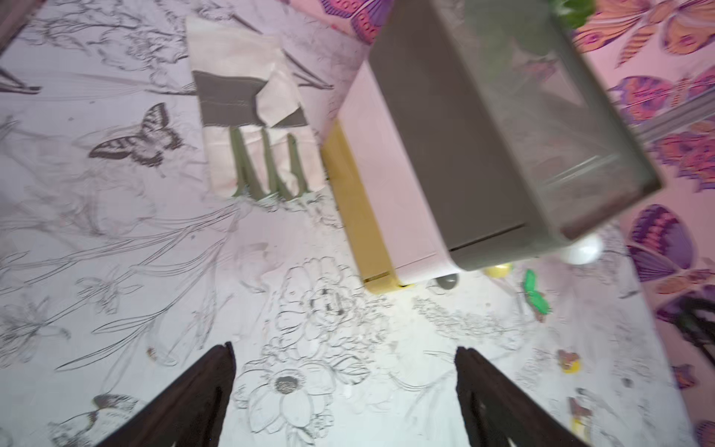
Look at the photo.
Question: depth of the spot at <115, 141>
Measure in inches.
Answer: 10.2 inches.

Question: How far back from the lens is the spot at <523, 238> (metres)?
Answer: 0.141 metres.

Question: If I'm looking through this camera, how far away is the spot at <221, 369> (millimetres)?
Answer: 83 millimetres.

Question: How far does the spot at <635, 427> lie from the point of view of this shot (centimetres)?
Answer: 41.8 centimetres.

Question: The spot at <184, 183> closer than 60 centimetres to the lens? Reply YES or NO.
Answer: YES.

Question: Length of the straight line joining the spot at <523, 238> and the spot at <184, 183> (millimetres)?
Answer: 308 millimetres.

